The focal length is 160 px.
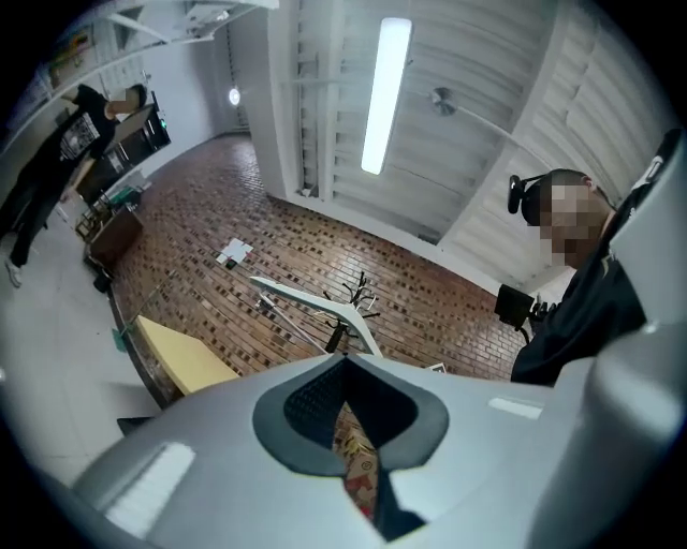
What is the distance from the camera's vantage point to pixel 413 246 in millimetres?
1667

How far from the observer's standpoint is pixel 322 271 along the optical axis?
1.410 m

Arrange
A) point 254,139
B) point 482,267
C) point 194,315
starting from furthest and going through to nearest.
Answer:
point 482,267
point 254,139
point 194,315

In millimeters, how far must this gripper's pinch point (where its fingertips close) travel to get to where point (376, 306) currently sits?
1221

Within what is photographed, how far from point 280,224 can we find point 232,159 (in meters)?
2.713

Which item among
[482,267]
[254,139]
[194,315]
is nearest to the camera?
[194,315]

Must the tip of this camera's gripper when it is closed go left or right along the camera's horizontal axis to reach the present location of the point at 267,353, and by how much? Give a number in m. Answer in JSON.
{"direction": "left", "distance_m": 0.531}

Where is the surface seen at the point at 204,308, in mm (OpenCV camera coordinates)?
(-1163, 300, 1122)

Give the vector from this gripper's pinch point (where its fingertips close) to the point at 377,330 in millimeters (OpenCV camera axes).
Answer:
(262, 386, 1068)

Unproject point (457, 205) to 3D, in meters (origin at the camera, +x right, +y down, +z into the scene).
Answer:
(1.208, -0.707, 1.408)

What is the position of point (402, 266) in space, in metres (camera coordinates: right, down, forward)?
(0.582, -0.064, 1.509)

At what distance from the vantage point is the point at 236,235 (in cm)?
155.6

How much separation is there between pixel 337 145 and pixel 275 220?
1.081 meters

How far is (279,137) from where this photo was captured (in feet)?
4.224

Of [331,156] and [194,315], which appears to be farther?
[331,156]

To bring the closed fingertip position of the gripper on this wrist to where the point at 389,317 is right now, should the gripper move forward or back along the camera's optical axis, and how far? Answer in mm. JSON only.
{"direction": "forward", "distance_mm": 1128}

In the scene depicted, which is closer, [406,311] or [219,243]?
[406,311]

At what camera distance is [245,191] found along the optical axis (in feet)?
6.531

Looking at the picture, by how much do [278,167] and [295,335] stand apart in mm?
1728

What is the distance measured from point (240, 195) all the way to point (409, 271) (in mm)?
2361

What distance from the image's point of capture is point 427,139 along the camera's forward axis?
109.1 cm

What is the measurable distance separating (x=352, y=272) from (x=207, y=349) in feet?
4.382

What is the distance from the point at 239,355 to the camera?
3.235 feet

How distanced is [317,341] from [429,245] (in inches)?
61.28

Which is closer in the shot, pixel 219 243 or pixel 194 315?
pixel 194 315

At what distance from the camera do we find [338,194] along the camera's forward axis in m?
2.020

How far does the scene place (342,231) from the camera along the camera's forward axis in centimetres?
169.2
